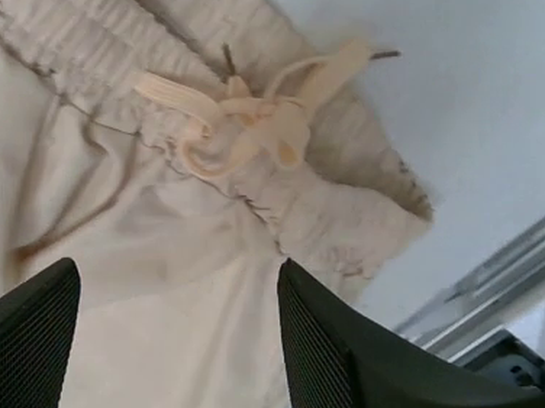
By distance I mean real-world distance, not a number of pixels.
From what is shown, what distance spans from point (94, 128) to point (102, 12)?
0.049 metres

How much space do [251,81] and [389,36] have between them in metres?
0.061

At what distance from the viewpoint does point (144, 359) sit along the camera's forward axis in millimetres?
332

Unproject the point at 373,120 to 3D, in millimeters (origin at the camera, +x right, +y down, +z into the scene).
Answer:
(45, -38, 268)

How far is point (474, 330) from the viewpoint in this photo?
1.151 ft

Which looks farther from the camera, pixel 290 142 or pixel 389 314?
pixel 389 314

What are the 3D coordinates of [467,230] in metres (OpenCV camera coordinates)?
(0.099, 0.014, 0.307)

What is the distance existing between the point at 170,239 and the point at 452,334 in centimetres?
18.5

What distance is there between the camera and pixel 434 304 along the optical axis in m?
0.335

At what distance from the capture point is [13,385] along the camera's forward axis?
94 millimetres

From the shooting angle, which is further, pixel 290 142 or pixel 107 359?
pixel 107 359

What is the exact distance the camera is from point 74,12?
0.203 meters

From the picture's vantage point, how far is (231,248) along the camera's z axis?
296 millimetres

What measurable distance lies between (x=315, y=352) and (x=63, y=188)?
0.175m

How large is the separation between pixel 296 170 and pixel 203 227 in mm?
65

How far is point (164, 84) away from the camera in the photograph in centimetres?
23.0

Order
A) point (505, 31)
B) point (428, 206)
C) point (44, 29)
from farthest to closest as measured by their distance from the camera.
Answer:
point (428, 206)
point (505, 31)
point (44, 29)

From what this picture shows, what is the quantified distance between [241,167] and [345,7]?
7.9 cm

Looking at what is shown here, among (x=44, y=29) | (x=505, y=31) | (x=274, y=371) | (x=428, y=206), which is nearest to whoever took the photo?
(x=44, y=29)

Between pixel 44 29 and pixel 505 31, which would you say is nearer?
pixel 44 29

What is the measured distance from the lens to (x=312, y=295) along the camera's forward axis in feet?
0.392

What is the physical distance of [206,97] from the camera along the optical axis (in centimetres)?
23.2

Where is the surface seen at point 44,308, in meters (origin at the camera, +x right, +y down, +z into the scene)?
(-0.047, 0.022, 0.112)
